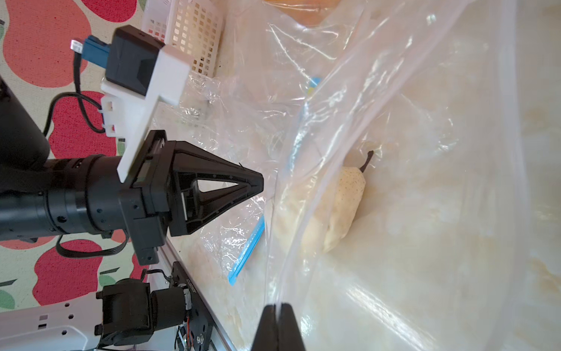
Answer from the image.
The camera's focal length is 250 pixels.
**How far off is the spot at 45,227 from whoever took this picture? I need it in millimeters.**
About 163 mm from the camera.

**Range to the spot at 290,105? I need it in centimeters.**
I'd estimate 30.9 cm.

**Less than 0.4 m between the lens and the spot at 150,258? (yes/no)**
yes

